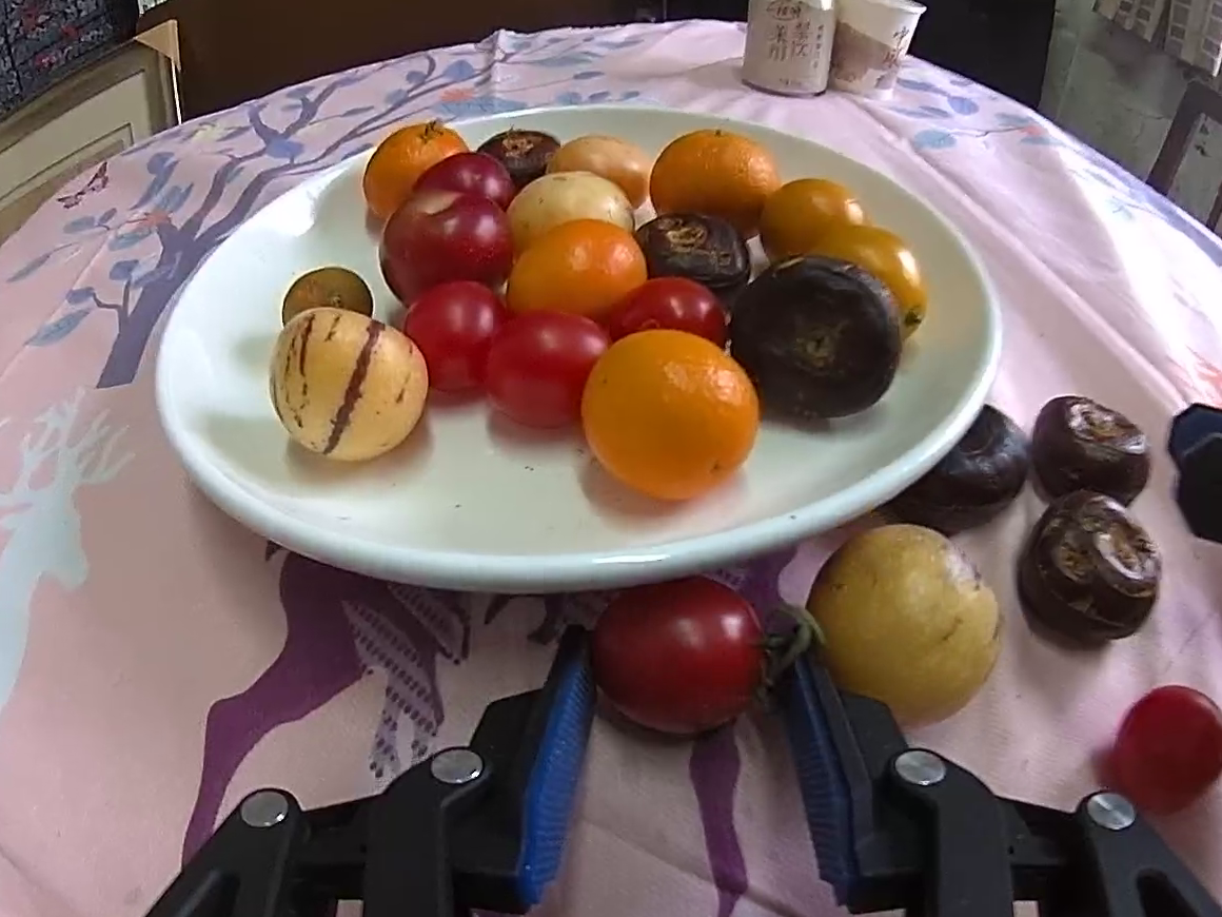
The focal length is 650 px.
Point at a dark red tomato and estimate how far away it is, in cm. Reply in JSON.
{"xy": [677, 654], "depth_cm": 10.6}
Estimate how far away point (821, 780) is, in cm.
8.5
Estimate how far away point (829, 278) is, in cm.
14.4
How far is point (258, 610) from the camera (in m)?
0.132
